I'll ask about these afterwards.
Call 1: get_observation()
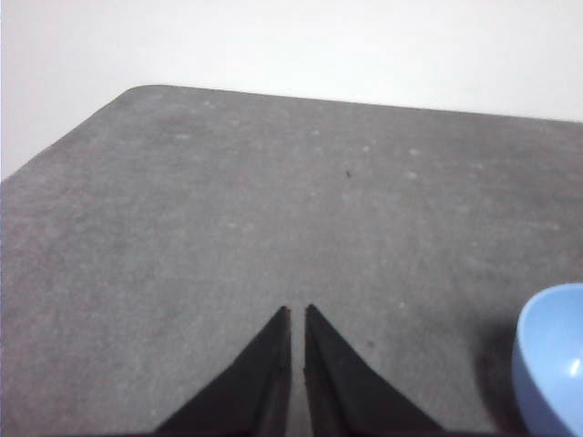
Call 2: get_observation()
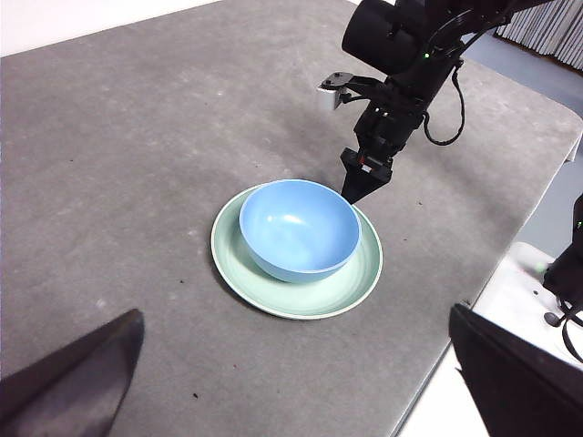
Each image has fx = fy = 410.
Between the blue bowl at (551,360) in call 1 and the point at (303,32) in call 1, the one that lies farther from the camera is the point at (303,32) in call 1.
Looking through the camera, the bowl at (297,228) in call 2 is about 20.5 in away.
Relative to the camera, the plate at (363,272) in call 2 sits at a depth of 19.3 in.
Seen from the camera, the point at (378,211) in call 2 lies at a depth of 22.7 in.
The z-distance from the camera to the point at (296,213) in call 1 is 15.6 in.
